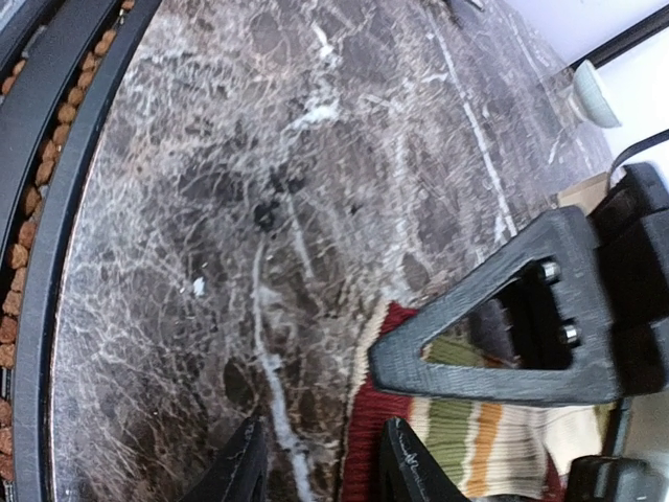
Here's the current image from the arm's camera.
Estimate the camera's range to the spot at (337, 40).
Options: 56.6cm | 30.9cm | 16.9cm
16.9cm

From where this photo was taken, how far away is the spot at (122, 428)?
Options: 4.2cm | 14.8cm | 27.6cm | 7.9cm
7.9cm

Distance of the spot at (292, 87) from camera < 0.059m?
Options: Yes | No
No

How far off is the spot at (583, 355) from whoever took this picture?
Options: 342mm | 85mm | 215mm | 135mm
85mm

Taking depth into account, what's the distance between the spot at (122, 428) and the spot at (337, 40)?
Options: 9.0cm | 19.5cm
19.5cm

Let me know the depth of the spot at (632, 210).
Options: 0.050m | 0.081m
0.081m

